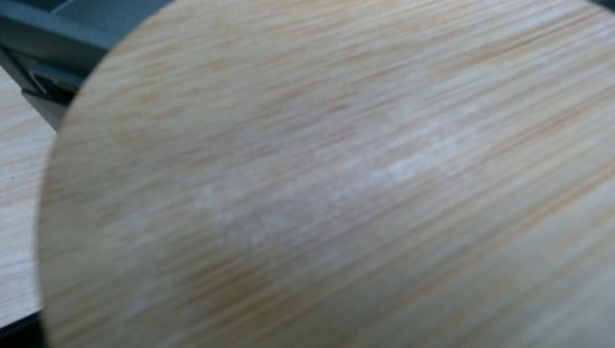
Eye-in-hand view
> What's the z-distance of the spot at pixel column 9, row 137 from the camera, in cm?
It's about 26.2 cm away.
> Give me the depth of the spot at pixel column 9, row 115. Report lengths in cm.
Its depth is about 27.3 cm.
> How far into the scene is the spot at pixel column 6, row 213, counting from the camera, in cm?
The camera is 22.6 cm from the spot at pixel column 6, row 213.
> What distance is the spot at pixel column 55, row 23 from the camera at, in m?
I'd say 0.127 m.
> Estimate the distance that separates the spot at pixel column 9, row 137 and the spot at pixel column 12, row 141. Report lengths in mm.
Somewhere around 6 mm.
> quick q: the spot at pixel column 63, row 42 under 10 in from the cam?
yes
